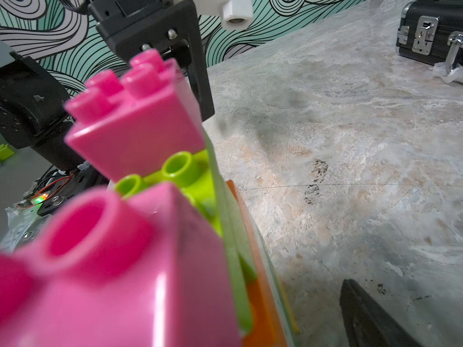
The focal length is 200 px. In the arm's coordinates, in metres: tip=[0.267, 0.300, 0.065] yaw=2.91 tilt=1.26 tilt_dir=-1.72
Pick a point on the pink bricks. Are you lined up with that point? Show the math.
Pink bricks: at (139, 130)
Going straight down, the gripper lands at: (279, 322)
Offset right in the image ≈ -0.019 m
Offset up in the image ≈ 0.018 m
Image right, in the arm's axes = (cos(yaw), sin(yaw)) = (cos(2.91), sin(2.91)) = (-0.973, 0.230)
Image up, in the arm's axes = (-sin(yaw), cos(yaw)) = (-0.230, -0.973)
Move = offset right · image right + offset up · image up = -0.019 · (-0.973, 0.230) + 0.018 · (-0.230, -0.973) = (0.014, -0.022) m
Goal = tip + move = (0.267, 0.300) + (0.014, -0.022) = (0.281, 0.278) m
Distance to move = √(0.014² + (-0.022)²) = 0.026 m
Lined up (within 0.02 m)? 0.026 ≥ 0.02, so no
